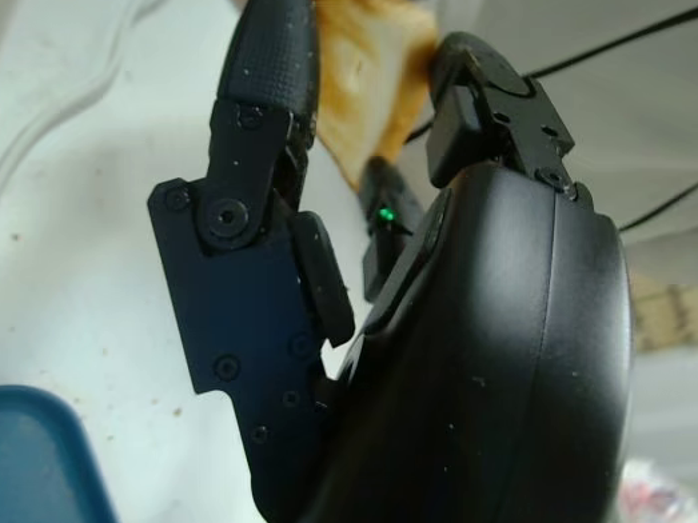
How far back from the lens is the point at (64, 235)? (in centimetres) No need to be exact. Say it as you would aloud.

twenty-two centimetres

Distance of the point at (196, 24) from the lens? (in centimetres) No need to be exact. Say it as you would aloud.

thirty-six centimetres

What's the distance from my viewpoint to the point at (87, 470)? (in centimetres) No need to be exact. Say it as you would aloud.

nineteen centimetres

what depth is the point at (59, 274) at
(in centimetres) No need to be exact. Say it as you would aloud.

twenty-one centimetres

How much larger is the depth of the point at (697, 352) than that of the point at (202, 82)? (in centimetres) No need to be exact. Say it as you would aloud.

two hundred fifty-eight centimetres

